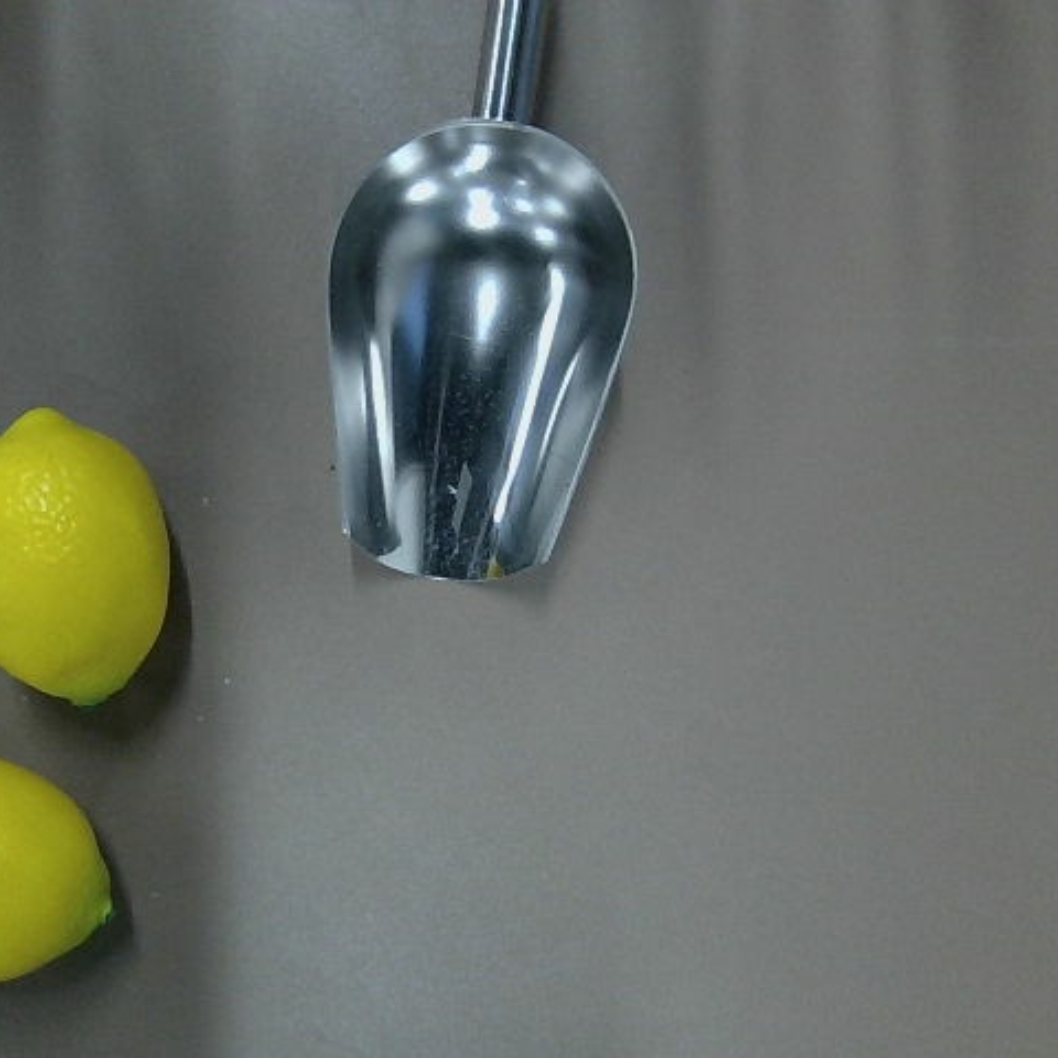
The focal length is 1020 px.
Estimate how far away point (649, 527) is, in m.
0.367
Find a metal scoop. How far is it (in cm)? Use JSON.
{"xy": [481, 252], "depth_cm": 32.3}
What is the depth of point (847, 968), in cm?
37.3
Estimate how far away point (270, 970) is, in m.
0.367
